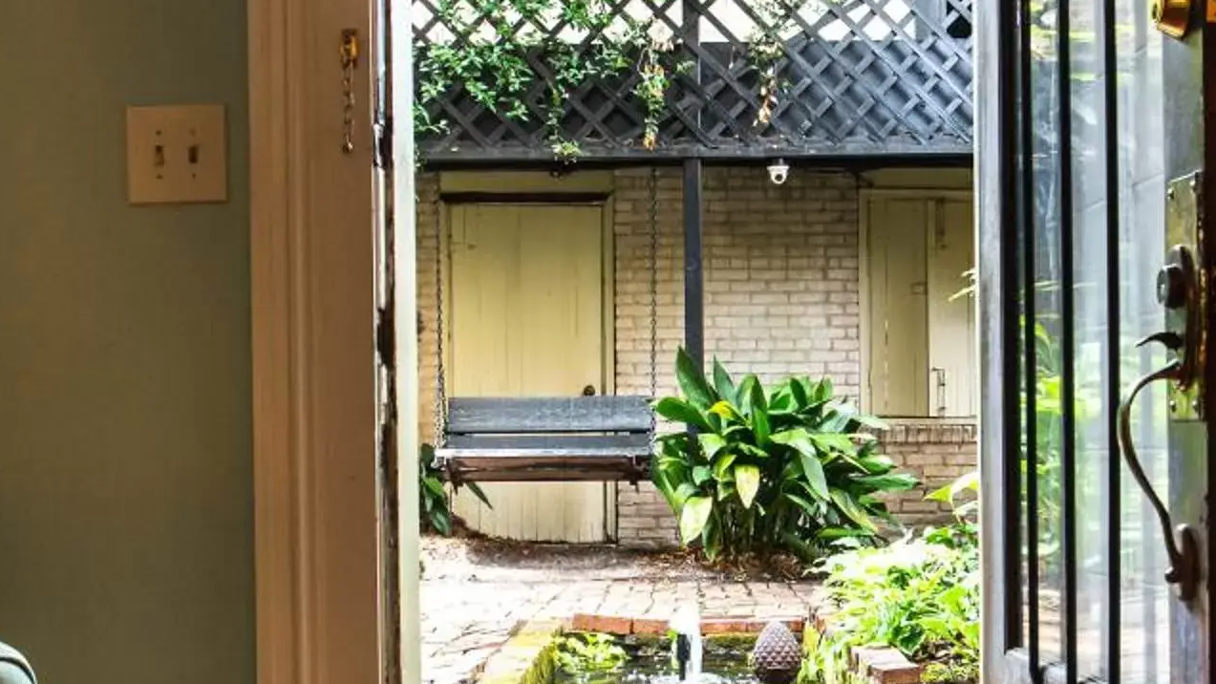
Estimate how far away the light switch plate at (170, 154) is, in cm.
201.4
